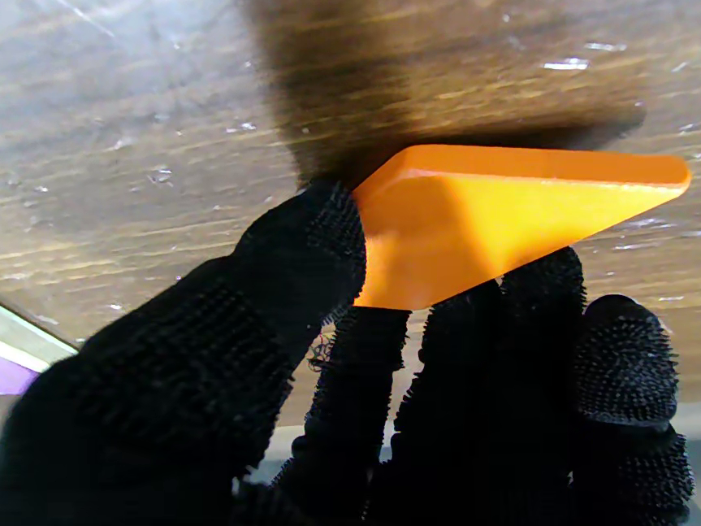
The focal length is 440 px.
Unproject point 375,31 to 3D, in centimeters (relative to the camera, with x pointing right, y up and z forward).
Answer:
(0.4, 3.1, 6.0)

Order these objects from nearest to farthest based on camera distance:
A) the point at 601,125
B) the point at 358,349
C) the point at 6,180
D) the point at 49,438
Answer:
1. the point at 49,438
2. the point at 601,125
3. the point at 6,180
4. the point at 358,349

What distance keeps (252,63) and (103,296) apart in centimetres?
10.6

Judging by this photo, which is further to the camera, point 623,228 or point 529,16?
point 623,228

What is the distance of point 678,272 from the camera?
12.4 cm

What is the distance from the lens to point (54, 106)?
0.247 feet

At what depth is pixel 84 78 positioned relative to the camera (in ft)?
0.230

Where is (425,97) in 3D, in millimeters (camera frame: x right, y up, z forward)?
(12, 26, 70)

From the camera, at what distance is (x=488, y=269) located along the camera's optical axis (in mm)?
98

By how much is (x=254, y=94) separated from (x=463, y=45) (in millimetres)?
32

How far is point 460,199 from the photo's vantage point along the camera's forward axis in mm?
80

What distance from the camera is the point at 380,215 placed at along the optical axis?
3.43 inches

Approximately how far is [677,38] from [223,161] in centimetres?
7.5

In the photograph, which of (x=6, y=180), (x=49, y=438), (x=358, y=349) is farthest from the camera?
(x=358, y=349)

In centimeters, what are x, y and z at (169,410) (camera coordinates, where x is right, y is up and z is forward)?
(-2.0, -1.6, 5.1)

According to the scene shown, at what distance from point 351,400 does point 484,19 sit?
0.303 ft

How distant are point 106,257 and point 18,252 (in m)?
0.020

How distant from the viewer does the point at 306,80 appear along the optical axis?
6.8 cm

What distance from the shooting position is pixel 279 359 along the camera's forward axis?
0.203ft

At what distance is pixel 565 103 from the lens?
2.71 inches

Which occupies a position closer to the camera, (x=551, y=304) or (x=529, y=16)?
(x=529, y=16)

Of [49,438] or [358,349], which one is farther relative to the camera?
[358,349]

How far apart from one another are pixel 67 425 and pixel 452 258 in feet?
0.239
